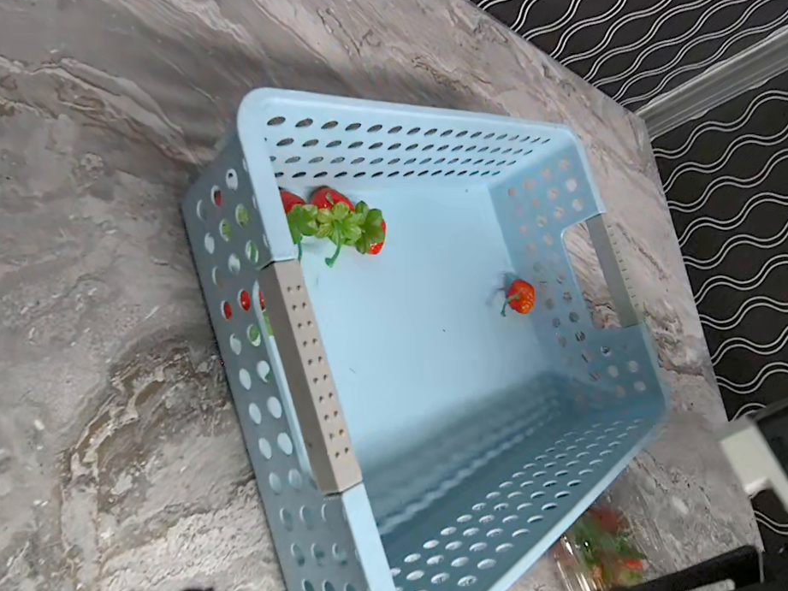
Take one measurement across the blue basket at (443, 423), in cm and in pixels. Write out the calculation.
Physical span: about 21.0 cm
Edge pixels: (366, 101), (504, 589)
Apparent span = sqrt((504 - 366)^2 + (589 - 101)^2) = 507 px
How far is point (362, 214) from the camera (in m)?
0.328
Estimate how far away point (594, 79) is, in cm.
77.5
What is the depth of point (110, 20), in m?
0.277
